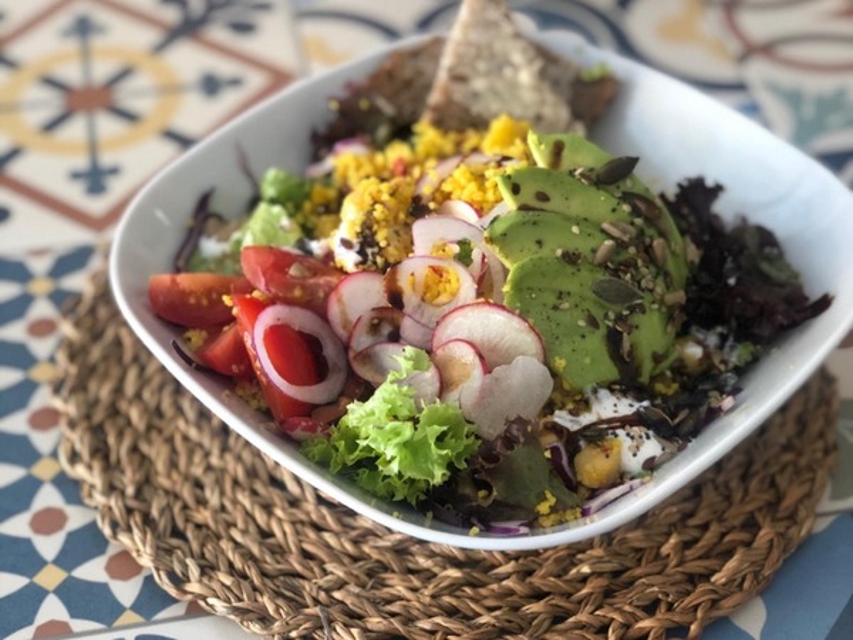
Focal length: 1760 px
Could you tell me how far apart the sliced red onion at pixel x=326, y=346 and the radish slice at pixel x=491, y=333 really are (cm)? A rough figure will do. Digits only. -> 5
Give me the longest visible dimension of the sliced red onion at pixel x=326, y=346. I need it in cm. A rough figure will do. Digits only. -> 3
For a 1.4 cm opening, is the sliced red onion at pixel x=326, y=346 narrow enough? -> no
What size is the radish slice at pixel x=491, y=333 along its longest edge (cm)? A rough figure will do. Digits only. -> 3
